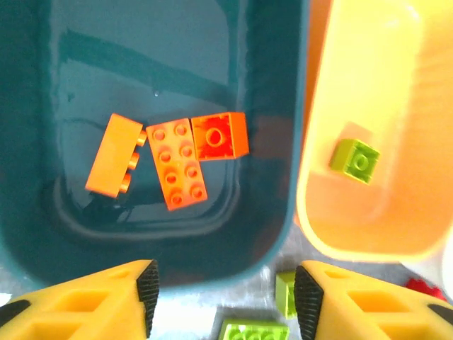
Question: If a person looks straight into the lens, is the small green lego at (354, 159) on their left side relative to the orange brick at (221, 138)?
Answer: yes

Question: Ignoring the half of the frame that the small green lego at (354, 159) is missing from, which half remains to look at, left or right?
Answer: right

Question: Is a leftward move in the image the correct choice for getting from the orange lego at (109, 178) to the orange brick at (221, 138)?
Answer: no

